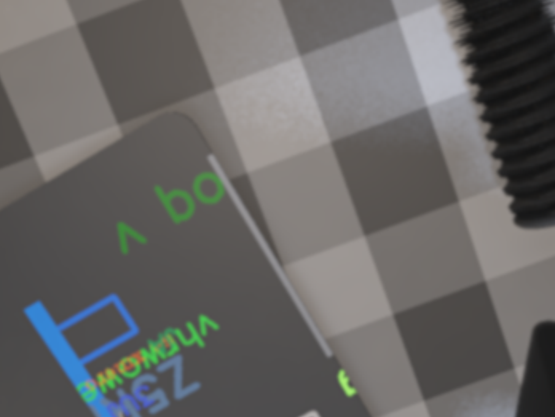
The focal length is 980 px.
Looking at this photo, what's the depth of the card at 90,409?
12.4 centimetres

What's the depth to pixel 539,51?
10.4 centimetres

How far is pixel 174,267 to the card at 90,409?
2.2 centimetres

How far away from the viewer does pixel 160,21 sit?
11.7 centimetres

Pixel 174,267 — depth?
12.1 centimetres

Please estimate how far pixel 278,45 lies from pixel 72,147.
2.7 centimetres

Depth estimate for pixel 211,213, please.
12.0 centimetres

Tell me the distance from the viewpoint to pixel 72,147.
11.9 centimetres

